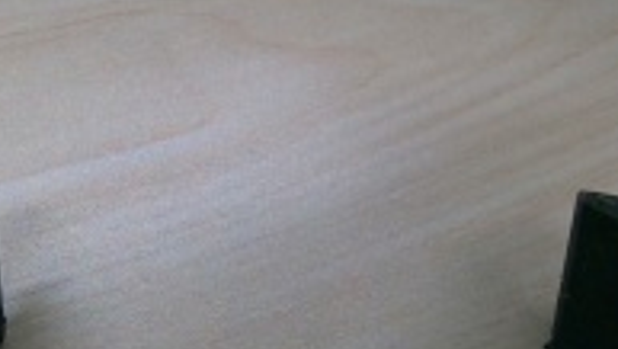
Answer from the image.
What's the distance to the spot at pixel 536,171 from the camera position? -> 12.2 cm, roughly.
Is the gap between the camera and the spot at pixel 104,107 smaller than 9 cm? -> No
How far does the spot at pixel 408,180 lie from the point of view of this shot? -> I'd estimate 11.8 cm.
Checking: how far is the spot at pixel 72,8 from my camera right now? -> That's 13.0 cm.
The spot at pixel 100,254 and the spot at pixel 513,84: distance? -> Straight line: 7.8 cm.
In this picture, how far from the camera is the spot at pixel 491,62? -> 13.3 cm, roughly.
